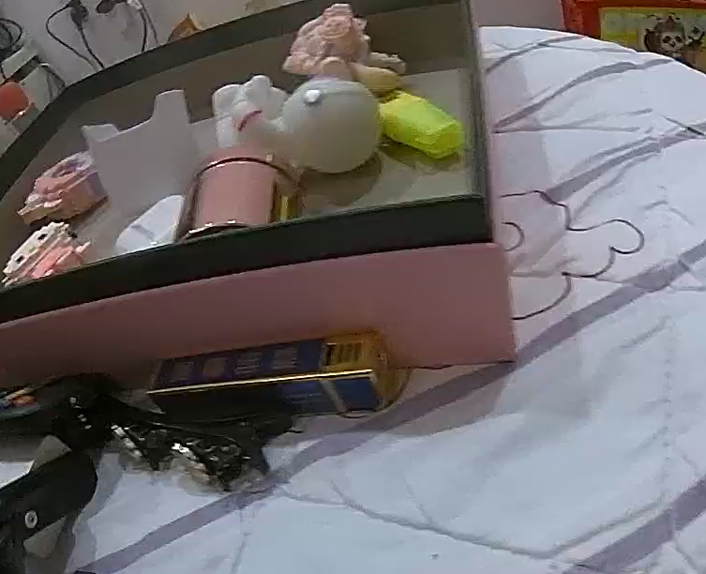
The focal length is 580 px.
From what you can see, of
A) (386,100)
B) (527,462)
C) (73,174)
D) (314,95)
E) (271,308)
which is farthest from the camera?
(73,174)

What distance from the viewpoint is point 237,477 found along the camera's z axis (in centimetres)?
16.5

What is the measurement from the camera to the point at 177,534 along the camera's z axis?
6.16 inches

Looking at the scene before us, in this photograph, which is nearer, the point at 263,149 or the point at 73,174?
the point at 263,149

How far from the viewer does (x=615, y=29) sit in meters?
0.84

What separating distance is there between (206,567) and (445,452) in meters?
0.07

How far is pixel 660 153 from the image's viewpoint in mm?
219

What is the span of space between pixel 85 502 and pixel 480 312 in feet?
0.47

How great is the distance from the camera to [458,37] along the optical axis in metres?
0.32

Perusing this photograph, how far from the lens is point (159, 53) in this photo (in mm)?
352

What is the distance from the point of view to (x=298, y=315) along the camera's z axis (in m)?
0.17

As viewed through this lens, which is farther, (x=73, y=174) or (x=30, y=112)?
(x=30, y=112)

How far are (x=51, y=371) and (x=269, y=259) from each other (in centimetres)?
11.4

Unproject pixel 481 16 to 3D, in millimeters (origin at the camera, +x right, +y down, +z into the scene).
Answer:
(256, -572, 1088)

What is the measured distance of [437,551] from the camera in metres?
0.13

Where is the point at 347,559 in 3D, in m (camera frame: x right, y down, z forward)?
(-0.002, 0.069, 0.137)

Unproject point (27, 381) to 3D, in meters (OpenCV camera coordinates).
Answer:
(-0.136, 0.033, 0.213)

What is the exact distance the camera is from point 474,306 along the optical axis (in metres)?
0.16

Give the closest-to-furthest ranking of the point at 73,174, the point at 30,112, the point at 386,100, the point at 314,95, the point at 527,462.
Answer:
the point at 527,462 → the point at 314,95 → the point at 386,100 → the point at 73,174 → the point at 30,112

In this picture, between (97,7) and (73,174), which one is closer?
(73,174)

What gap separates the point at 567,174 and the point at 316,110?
0.10 meters

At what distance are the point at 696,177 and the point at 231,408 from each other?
0.20m

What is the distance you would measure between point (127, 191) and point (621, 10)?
0.87 meters
